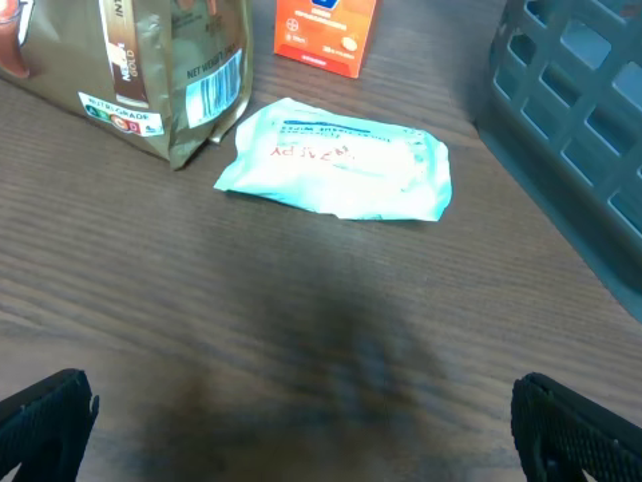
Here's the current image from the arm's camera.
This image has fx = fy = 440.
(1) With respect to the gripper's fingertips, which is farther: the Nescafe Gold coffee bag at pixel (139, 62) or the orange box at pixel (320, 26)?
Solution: orange box
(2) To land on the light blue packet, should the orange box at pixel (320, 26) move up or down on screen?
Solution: down
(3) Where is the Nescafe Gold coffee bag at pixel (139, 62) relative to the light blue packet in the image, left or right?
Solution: left
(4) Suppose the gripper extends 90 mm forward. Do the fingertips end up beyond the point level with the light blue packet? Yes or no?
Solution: no
